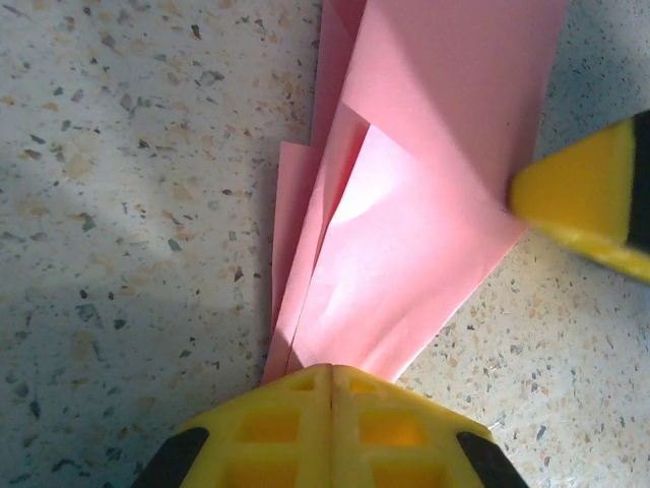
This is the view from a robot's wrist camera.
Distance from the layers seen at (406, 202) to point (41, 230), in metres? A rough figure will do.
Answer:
0.09 metres
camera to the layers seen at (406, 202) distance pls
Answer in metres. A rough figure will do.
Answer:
0.12 metres
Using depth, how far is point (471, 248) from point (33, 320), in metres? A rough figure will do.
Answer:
0.12 metres
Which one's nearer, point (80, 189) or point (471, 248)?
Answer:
point (80, 189)
